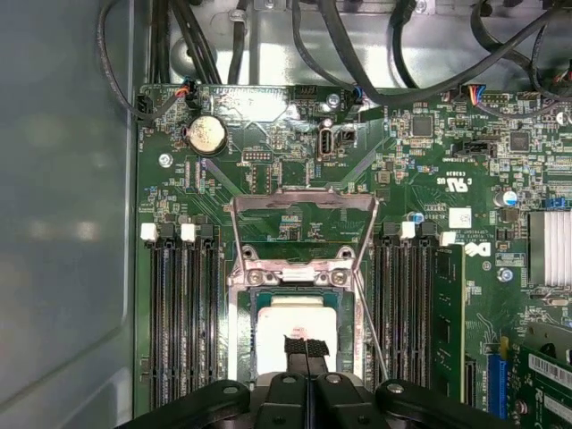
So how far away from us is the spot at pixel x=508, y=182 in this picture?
20.6 cm
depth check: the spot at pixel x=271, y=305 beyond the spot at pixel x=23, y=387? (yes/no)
yes
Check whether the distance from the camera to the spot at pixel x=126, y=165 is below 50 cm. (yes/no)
yes
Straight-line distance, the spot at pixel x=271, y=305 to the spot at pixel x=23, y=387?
11.2 cm
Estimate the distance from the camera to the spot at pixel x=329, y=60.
21.8 cm
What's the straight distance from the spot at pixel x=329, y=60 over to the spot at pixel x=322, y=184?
8.0 cm
